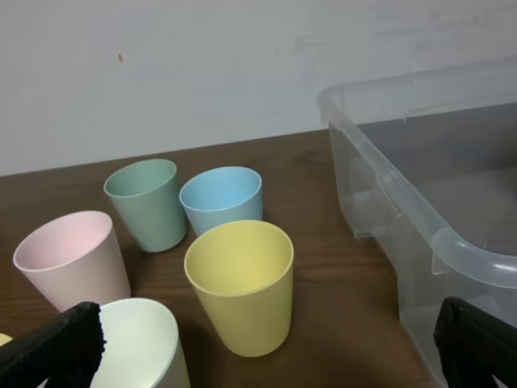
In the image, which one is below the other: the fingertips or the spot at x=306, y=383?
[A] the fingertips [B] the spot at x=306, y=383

B

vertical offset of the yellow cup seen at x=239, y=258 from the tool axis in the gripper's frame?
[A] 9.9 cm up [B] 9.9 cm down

B

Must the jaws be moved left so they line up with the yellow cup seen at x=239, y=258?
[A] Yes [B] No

A

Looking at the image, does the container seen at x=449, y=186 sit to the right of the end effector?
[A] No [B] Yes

B

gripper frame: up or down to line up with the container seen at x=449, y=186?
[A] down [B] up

A

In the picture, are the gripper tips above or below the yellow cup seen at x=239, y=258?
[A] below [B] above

A

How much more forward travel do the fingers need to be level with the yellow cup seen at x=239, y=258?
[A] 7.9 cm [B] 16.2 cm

B

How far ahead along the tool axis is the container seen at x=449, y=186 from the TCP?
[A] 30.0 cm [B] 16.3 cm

A

